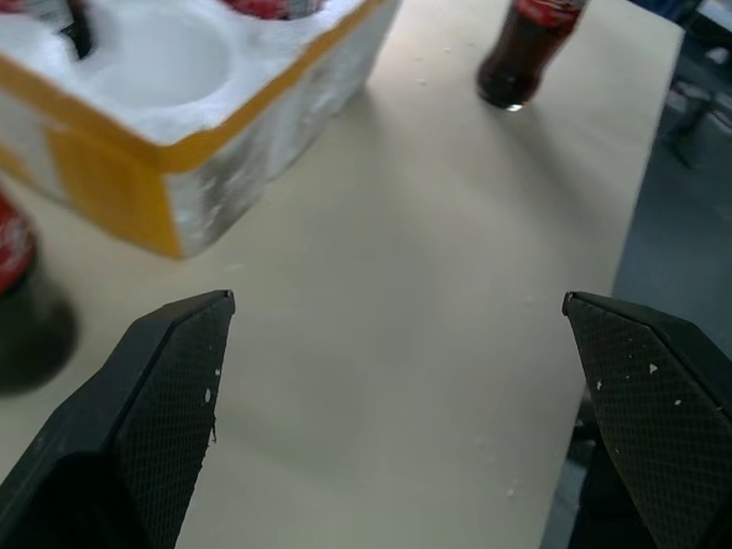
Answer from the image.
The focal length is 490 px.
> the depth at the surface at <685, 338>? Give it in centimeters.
approximately 7.4 centimeters
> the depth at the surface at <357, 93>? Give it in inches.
approximately 14.4 inches
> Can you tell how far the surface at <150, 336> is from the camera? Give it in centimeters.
approximately 7.2 centimeters
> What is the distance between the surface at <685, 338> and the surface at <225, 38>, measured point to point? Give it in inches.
approximately 8.5 inches
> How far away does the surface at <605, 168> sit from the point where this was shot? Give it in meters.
approximately 0.400 meters
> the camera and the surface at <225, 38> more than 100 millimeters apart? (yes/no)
yes
